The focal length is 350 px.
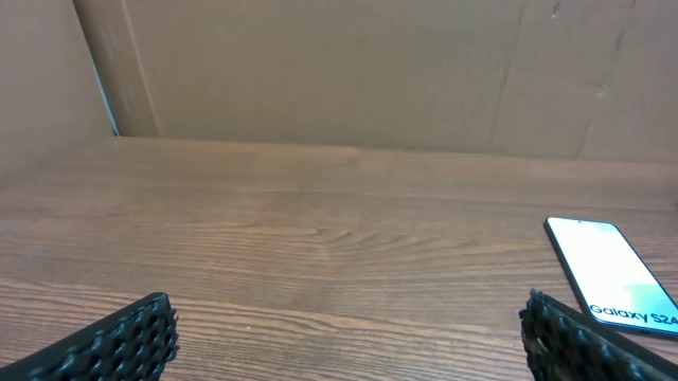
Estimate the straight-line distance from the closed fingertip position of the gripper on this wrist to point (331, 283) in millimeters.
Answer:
247

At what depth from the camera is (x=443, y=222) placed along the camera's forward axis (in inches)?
16.56

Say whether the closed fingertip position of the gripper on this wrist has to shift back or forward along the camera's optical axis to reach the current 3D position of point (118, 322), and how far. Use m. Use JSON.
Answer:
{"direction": "back", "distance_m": 0.020}

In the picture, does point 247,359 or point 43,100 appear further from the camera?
point 43,100

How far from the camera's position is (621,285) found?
0.32 m

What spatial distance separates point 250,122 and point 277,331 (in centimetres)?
45.4

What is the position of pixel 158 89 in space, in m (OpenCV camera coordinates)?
(-0.344, -0.193, 0.648)

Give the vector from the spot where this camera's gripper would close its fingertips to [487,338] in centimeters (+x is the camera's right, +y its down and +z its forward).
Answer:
(12.2, 8.7, 18.5)

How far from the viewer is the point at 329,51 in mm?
562

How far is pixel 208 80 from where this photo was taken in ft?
2.04

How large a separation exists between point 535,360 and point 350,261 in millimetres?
278

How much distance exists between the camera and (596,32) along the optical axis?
0.49 meters

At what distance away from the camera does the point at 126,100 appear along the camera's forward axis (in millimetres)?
671

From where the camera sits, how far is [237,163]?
0.57 m

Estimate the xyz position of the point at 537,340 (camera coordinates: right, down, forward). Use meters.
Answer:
(0.050, 0.038, 0.086)

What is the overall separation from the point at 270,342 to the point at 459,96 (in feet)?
1.55

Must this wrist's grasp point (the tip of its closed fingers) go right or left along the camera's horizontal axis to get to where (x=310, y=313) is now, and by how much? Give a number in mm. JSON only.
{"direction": "left", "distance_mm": 25}

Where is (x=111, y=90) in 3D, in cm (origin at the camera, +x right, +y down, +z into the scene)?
(-44.5, -19.7, 66.6)

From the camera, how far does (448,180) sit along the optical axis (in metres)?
0.51

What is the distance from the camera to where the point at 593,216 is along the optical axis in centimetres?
42.9

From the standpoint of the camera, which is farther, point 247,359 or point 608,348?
point 247,359

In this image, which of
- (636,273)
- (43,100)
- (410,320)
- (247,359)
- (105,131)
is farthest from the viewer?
(105,131)

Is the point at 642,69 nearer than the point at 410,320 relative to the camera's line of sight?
No

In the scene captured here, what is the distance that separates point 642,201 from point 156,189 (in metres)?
0.67

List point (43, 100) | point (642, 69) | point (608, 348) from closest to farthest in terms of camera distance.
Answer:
point (608, 348) < point (642, 69) < point (43, 100)

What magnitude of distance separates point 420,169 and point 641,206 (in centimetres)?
29.0

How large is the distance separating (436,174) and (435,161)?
1.90 inches
